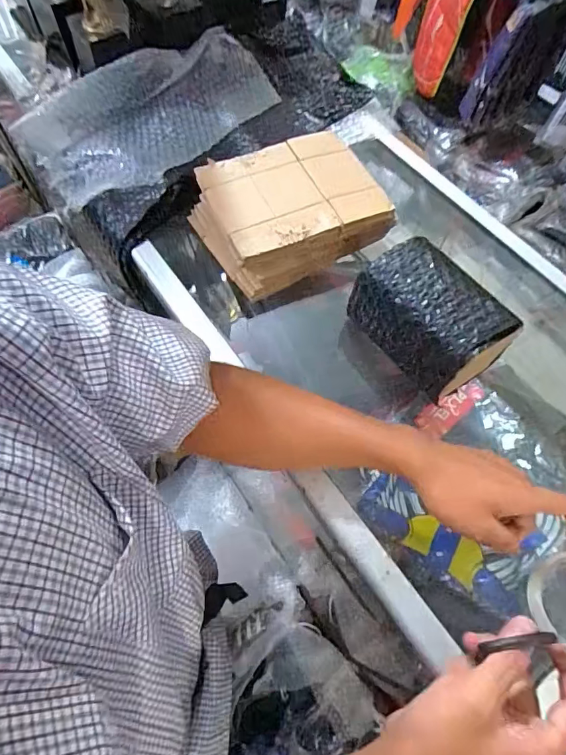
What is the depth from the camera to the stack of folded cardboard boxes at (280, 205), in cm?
56.7
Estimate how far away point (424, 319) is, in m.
0.429
